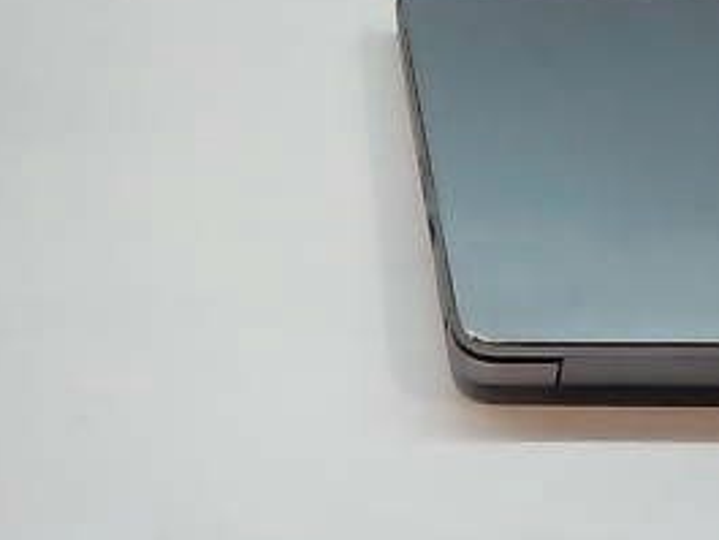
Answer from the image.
Operator: Which is closer to the camera if you compare the point at x=484, y=310 and the point at x=139, y=232?
Robot: The point at x=484, y=310.
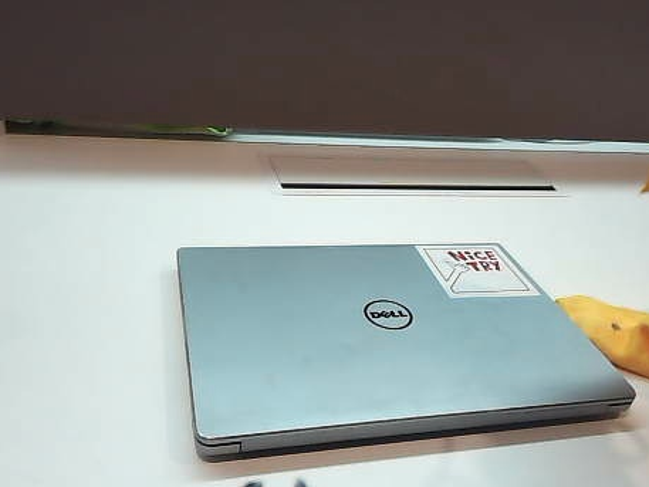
Operator: Which is closer to the camera if you compare the point at x=484, y=382 and the point at x=439, y=259?
Robot: The point at x=484, y=382.
